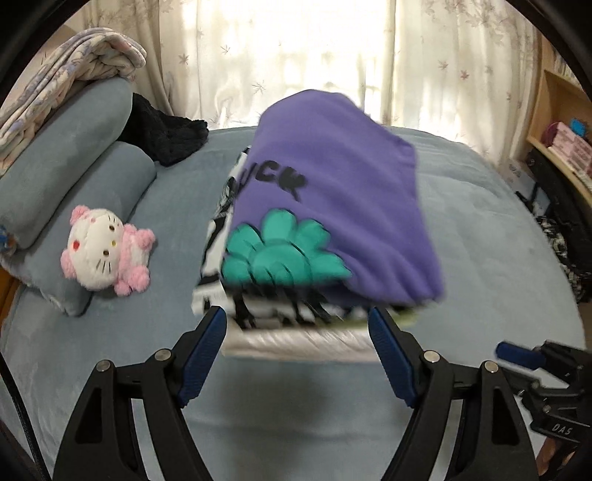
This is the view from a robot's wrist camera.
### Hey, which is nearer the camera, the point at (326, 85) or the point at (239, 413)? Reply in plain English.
The point at (239, 413) is nearer.

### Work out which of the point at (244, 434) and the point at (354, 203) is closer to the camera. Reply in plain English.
The point at (354, 203) is nearer.

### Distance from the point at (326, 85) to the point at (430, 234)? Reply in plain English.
They're about 82 centimeters apart.

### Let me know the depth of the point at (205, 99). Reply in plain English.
It's about 83 centimeters away.

